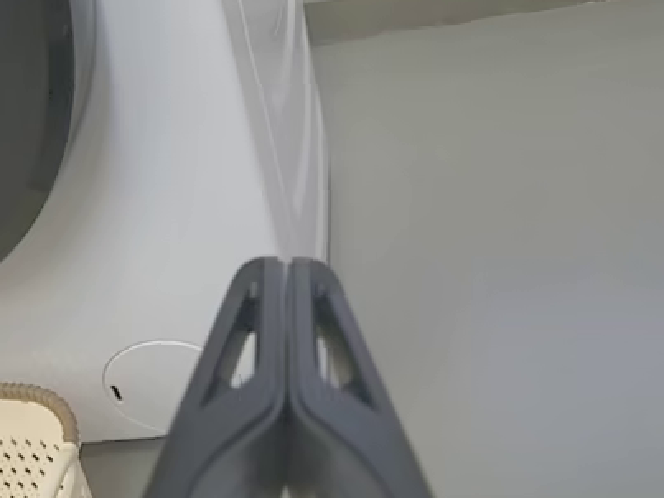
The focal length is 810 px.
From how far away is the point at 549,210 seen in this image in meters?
0.828

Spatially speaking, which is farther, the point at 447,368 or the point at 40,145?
the point at 447,368

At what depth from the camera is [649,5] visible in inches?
45.68

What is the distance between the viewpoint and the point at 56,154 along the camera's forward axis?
41.9 centimetres

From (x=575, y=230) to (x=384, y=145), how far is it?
0.260m

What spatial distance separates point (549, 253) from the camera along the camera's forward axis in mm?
779

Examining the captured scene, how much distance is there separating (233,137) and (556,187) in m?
0.487

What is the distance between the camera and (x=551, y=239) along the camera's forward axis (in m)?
0.795

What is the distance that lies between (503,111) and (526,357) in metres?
0.404

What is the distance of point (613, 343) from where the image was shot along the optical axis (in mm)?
680

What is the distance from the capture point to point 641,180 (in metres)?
0.845

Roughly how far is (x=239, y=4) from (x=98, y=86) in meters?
0.096

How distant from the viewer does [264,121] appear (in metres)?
0.501

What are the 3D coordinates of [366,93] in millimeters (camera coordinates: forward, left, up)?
(1062, -47, 206)

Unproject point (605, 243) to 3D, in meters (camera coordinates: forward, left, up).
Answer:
(0.779, -0.253, 0.007)

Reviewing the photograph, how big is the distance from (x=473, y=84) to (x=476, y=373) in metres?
0.489

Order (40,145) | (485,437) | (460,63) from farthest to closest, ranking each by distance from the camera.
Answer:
(460,63)
(485,437)
(40,145)

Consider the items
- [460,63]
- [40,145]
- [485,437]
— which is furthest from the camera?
[460,63]

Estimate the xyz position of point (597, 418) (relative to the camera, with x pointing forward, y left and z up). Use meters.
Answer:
(0.627, -0.192, -0.121)

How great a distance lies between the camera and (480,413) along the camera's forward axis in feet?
2.118

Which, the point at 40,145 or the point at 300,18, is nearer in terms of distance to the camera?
the point at 40,145

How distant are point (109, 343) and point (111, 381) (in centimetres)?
4.0
